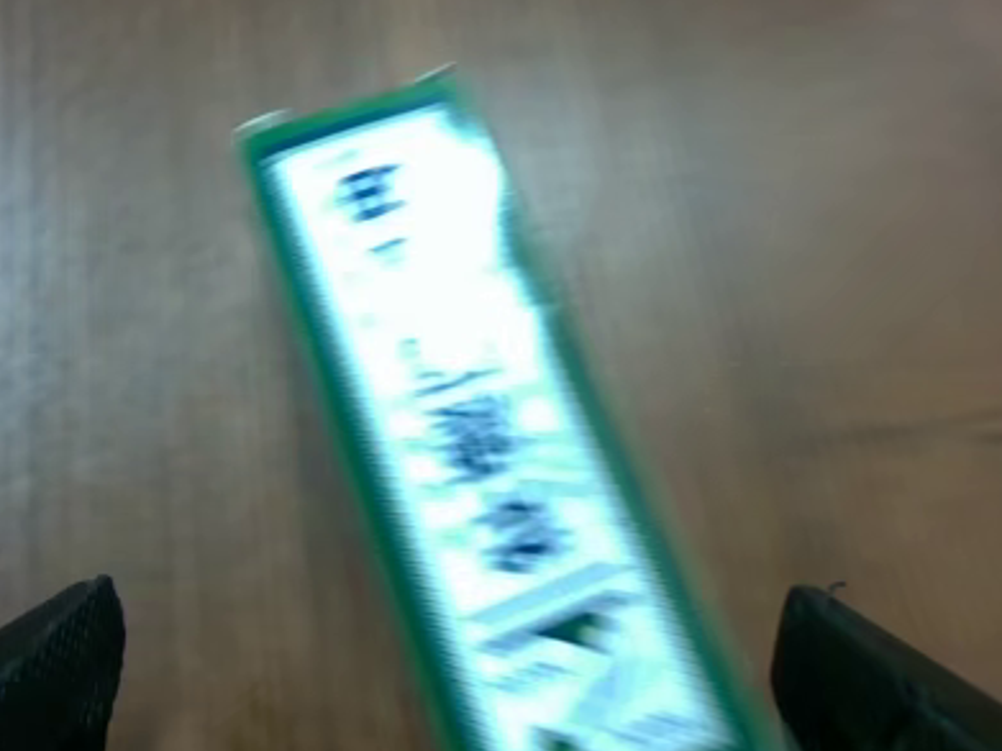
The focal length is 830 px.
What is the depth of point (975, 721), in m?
0.063
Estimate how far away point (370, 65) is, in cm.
14.6
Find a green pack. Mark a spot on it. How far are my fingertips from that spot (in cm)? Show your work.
Where the fingertips would meet: pixel (446, 626), depth ≈ 9.5 cm
Green pack: pixel (585, 690), depth ≈ 8.5 cm
Ahead = object depth - fingertip depth = 8.5 - 9.5 = -1.0 cm
Right of the fingertips ≈ 1.4 cm
Down from the fingertips ≈ 0.3 cm
Distance = √(ahead² + right² + down²) = √((-1.0)² + 1.4² + 0.3²) = 1.7 cm
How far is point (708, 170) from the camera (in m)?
0.138
